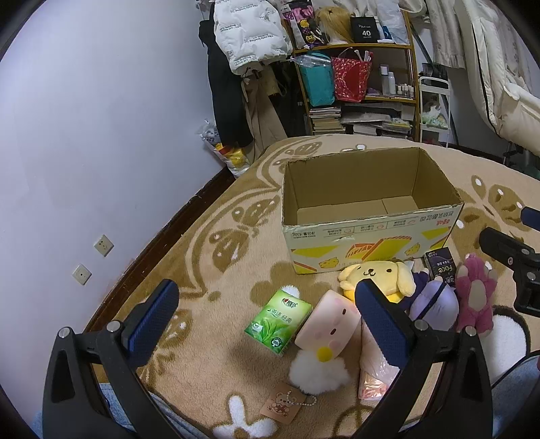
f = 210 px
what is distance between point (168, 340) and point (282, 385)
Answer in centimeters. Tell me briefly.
The straight-line distance between point (168, 340) and point (282, 385) is 18.9 cm.
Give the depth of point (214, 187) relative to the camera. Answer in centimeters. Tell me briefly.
Seen from the camera, point (214, 187) lies at a depth of 141.0 cm.
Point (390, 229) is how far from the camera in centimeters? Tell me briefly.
The camera sees point (390, 229) at a depth of 21.4 cm.
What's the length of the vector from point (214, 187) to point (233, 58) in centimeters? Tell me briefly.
Between point (214, 187) and point (233, 58), the distance is 88.3 cm.
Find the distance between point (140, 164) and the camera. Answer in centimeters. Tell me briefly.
Seen from the camera, point (140, 164) lies at a depth of 94.4 cm.
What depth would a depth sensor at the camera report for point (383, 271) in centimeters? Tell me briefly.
The camera sees point (383, 271) at a depth of 20.4 cm.
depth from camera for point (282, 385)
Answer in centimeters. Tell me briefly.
Point (282, 385) is at a depth of 19.1 cm.
